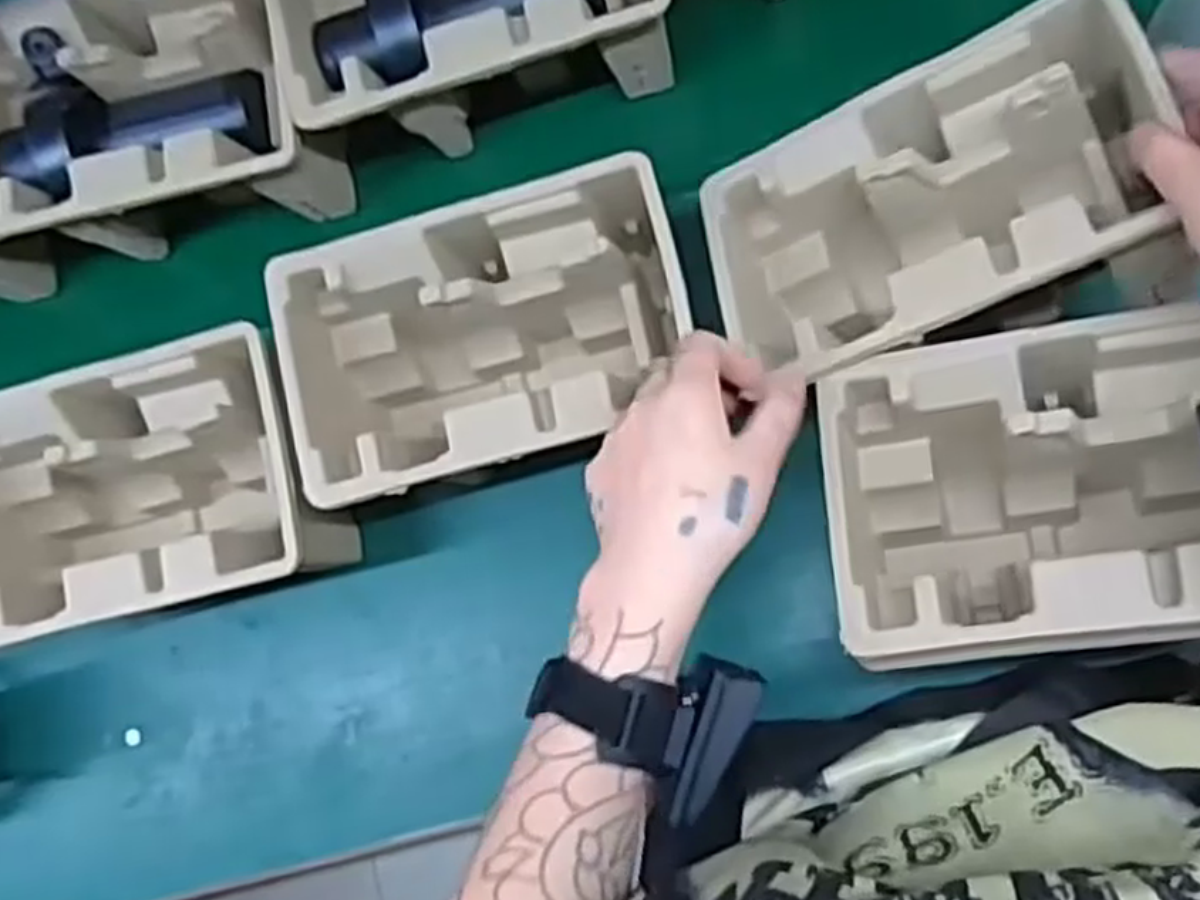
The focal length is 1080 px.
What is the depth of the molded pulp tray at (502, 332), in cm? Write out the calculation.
Edges: (284, 392), (682, 274)
Physical size ≈ 24.2 cm
Size in the image = √((682 - 284)² + (392 - 274)²) = 415 px
Depth = focal length · physical size / size in the image = 1080 · 24.2 / 415 = 63.0 cm
